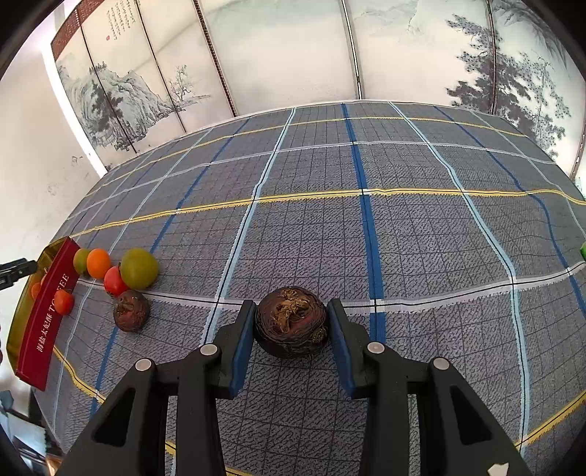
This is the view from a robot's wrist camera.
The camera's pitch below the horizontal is 46°.
